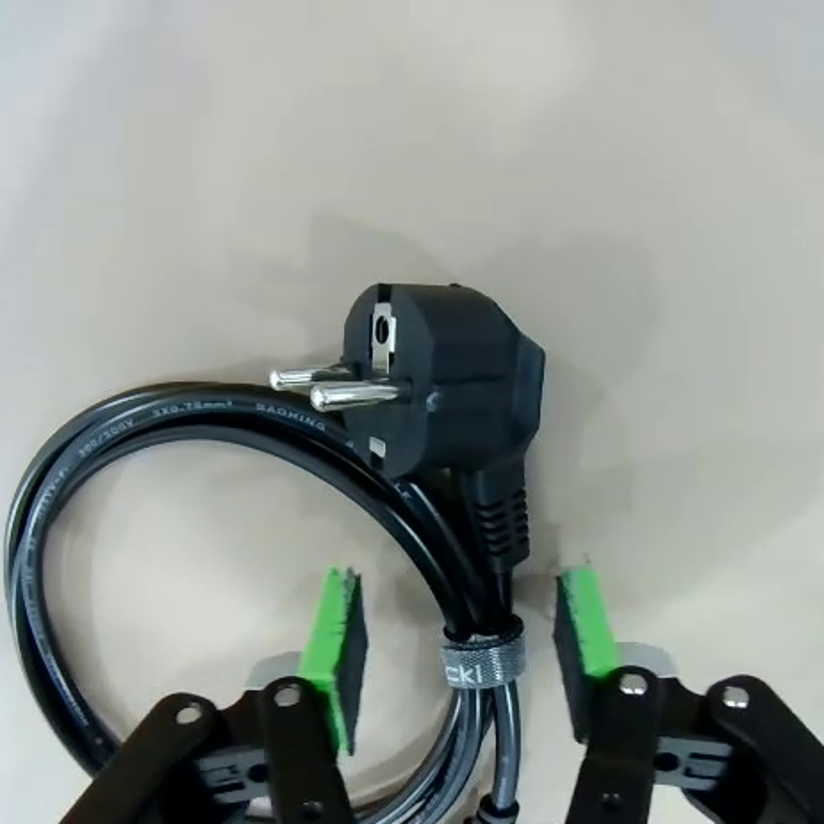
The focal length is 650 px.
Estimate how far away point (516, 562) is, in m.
0.143
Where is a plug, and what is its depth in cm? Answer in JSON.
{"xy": [434, 384], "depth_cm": 11.0}
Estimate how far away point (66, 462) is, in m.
0.143
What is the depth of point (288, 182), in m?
0.137
